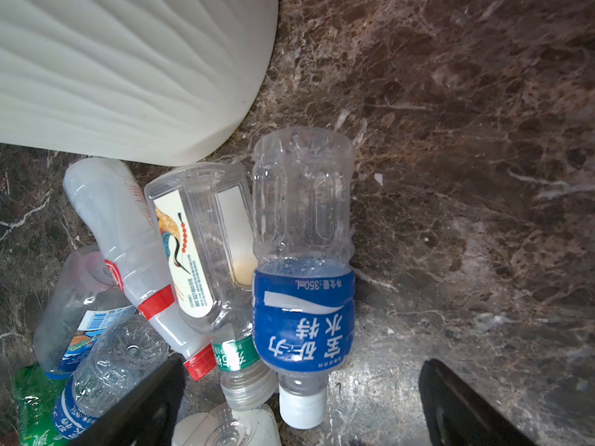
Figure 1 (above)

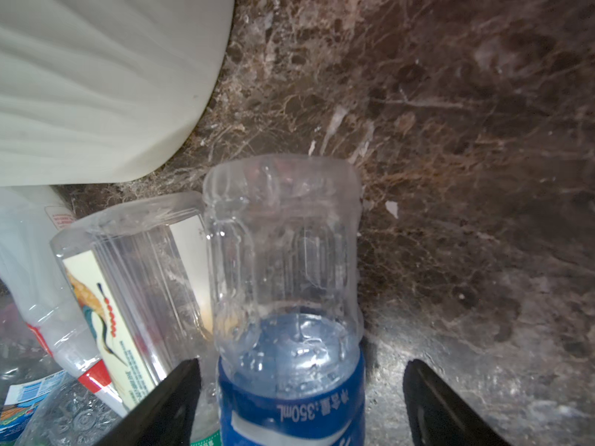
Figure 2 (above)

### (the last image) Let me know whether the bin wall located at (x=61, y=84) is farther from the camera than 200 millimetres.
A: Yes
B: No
B

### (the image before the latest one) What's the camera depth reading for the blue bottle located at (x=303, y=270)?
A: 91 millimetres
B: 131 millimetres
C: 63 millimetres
B

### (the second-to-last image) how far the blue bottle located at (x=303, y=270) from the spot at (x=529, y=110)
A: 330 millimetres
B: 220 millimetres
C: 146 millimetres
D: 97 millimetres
C

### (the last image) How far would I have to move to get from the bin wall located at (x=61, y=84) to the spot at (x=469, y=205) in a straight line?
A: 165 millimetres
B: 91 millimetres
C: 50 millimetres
A

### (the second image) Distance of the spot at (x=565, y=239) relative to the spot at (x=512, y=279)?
22 millimetres

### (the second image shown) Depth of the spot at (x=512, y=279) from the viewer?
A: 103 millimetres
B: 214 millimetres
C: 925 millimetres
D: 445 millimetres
A

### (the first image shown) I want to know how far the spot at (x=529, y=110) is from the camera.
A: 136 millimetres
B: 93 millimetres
A

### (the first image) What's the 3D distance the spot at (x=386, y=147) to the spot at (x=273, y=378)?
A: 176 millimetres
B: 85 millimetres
A

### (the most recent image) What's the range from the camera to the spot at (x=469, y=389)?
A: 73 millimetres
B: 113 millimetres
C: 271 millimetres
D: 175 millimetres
B

